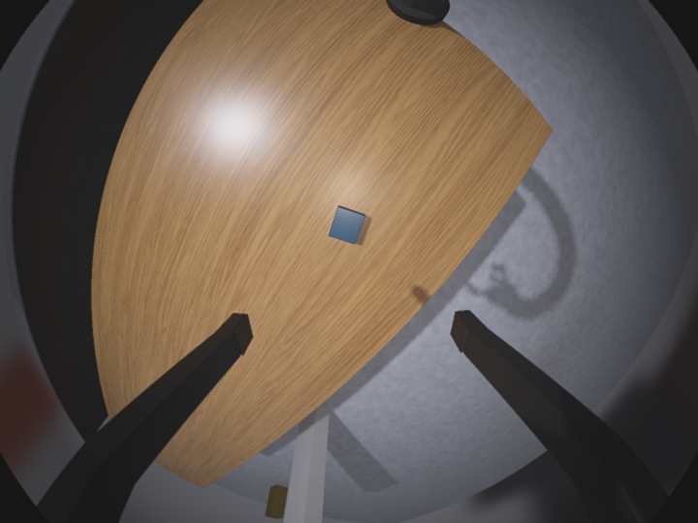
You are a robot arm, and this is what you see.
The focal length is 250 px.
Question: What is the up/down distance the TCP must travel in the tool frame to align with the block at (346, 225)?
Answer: 3 millimetres up.

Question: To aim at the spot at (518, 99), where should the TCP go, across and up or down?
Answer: 248 millimetres to the right, then 204 millimetres up.

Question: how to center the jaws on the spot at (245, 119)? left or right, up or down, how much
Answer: 137 millimetres to the left, then 147 millimetres up.

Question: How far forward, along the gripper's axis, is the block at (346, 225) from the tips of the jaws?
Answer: Approximately 207 millimetres.

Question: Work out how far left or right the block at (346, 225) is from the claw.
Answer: 5 millimetres to the left.

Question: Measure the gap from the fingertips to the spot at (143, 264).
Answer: Approximately 435 millimetres.

